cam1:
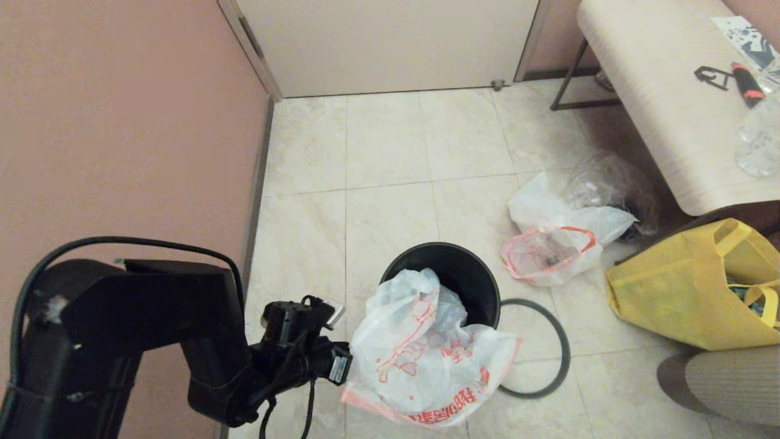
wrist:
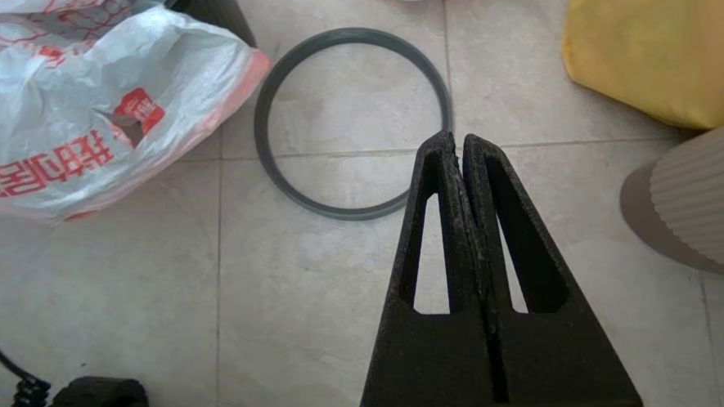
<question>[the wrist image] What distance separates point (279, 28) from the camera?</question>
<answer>69.4cm</answer>
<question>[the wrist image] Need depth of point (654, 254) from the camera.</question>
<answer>62.0cm</answer>
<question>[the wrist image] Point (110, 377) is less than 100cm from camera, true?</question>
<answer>yes</answer>
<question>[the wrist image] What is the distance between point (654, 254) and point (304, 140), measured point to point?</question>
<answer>46.6cm</answer>
